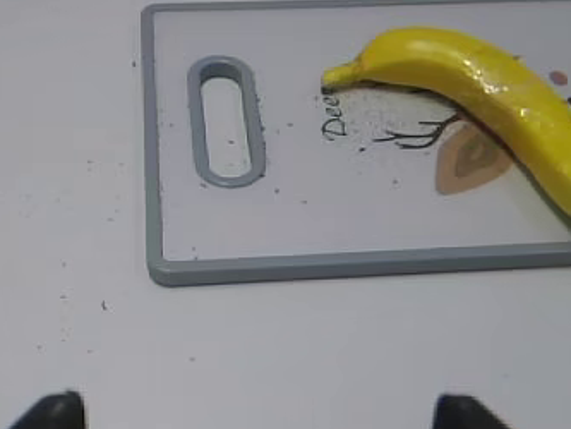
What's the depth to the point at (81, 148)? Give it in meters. About 0.466m.
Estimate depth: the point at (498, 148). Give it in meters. About 0.487m.
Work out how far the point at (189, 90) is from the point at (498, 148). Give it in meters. About 0.181m, straight-line.
